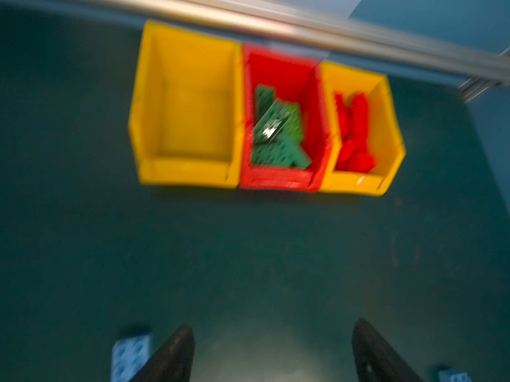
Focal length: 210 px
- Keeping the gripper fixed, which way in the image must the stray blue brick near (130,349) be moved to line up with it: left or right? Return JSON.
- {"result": "right"}
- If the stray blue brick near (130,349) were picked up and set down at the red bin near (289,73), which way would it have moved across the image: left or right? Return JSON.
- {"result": "right"}
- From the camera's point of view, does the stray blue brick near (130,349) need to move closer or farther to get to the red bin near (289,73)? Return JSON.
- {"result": "farther"}
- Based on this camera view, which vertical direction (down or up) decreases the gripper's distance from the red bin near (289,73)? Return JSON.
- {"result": "up"}
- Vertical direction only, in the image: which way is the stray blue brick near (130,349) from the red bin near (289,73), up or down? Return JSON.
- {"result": "down"}
